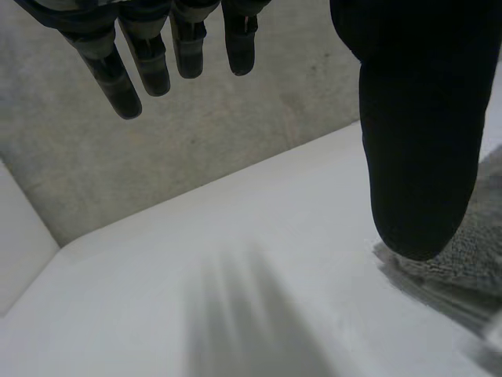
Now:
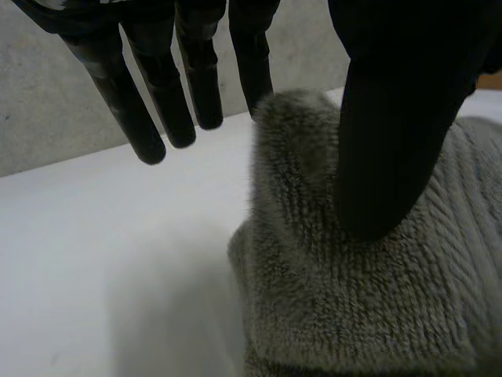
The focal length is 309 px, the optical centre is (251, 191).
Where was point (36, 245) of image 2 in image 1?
[257, 240]
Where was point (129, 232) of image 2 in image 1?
[340, 226]
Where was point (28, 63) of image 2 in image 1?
[206, 94]
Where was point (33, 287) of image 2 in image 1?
[278, 273]
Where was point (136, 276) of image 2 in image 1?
[374, 262]
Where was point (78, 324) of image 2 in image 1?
[343, 302]
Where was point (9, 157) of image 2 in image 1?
[194, 174]
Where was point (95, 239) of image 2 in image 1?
[309, 234]
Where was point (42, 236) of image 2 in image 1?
[257, 233]
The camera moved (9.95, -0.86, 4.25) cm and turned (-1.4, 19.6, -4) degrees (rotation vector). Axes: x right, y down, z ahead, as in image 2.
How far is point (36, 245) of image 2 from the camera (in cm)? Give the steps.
Same point in image 1: (257, 240)
Lens distortion: small
Without the rotation = (257, 240) rotated by (1.4, -19.6, 4) degrees = (144, 231)
Shift in x = 144 - 36 = 108 px
Pixels from centre = 144 - 251 = -107 px
Depth = (focal length * move right - pixels from centre * move ahead) / shift = (309 * 9.95 - (-107) * 4.25) / 108 = (3074.55 - (-454.75)) / 108 = 3529.3 / 108 = 32.7 cm
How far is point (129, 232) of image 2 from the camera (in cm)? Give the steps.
Same point in image 1: (340, 226)
Lens distortion: small
Without the rotation = (340, 226) rotated by (1.4, -19.6, 4) degrees = (230, 219)
Shift in x = 230 - 129 = 101 px
Pixels from centre = 230 - 251 = -21 px
Depth = (focal length * move right - pixels from centre * move ahead) / shift = (309 * 9.95 - (-21) * 4.25) / 101 = (3074.55 - (-89.25)) / 101 = 3163.8 / 101 = 31.3 cm
